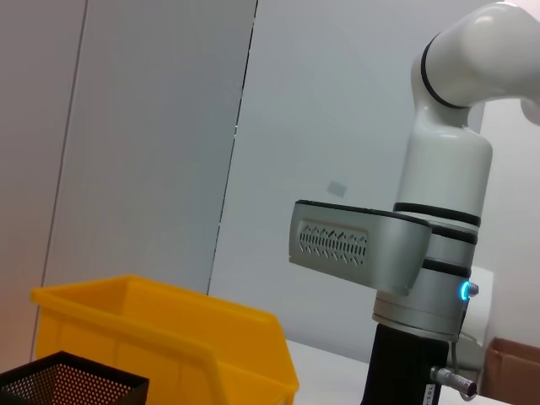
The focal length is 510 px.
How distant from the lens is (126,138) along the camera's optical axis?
643mm

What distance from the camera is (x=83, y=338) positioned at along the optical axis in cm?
43.6

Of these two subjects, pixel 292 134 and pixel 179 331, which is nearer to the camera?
pixel 179 331

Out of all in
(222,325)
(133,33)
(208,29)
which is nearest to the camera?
(222,325)

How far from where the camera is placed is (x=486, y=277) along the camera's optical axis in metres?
2.893

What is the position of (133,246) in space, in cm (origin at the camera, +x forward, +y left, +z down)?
(69.6, 17.7, 5.7)

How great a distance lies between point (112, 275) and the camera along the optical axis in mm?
664

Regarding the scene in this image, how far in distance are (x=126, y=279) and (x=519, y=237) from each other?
2.778 meters

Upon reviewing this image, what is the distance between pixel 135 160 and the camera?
26.25 inches

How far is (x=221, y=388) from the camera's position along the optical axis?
38.0 centimetres

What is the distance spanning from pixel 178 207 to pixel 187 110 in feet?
0.485

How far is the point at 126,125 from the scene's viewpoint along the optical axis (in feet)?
2.093

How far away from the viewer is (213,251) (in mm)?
937

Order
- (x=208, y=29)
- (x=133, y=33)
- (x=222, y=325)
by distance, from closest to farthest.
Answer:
(x=222, y=325)
(x=133, y=33)
(x=208, y=29)

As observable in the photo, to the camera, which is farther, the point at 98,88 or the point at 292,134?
the point at 292,134

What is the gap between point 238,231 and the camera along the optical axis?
3.056 ft

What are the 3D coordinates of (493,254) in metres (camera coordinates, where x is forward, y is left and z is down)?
(2.911, -1.282, 0.278)

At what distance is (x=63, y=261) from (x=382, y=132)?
0.533m

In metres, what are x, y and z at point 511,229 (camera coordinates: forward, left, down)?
(2.877, -1.369, 0.134)

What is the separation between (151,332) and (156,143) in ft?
1.173

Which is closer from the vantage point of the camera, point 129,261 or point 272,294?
point 129,261

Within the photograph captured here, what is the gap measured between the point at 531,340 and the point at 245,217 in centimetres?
254.3

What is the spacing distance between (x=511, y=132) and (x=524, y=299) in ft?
3.019
